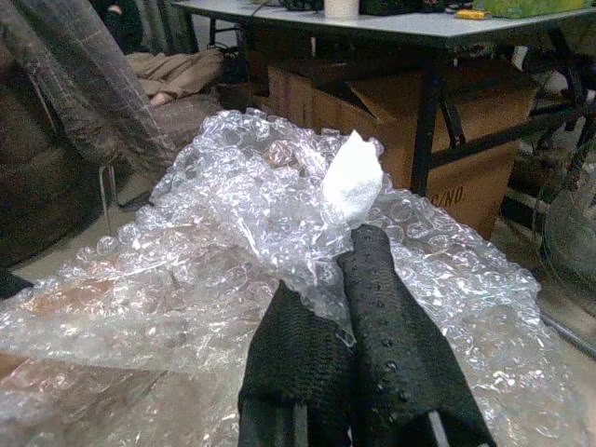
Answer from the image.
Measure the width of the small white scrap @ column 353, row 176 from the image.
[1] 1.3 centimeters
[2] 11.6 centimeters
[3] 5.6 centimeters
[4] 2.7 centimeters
[1]

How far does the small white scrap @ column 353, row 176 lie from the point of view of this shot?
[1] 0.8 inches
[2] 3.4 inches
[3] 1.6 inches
[2]

